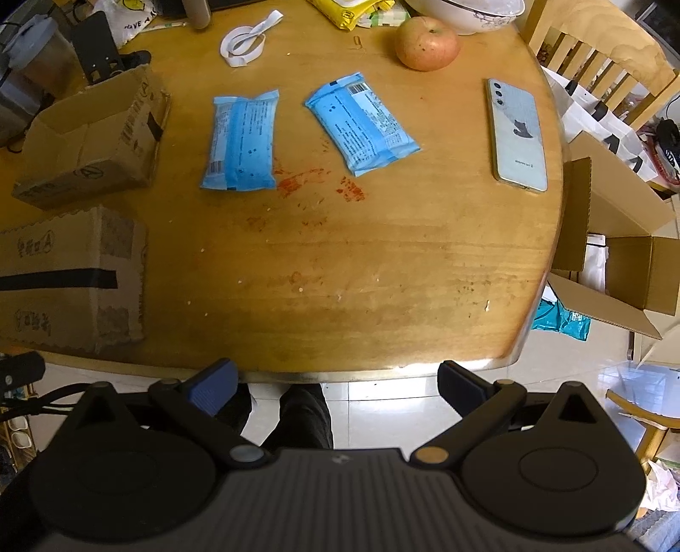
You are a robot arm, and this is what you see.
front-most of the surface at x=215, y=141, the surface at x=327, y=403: surface at x=215, y=141
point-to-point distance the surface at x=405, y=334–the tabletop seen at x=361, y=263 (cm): 8.0
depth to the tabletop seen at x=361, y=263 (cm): 30.3
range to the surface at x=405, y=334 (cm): 29.9
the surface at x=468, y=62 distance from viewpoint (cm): 32.7
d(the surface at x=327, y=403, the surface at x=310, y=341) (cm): 79.2
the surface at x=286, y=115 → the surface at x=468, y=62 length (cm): 26.6
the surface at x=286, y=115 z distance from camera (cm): 31.4
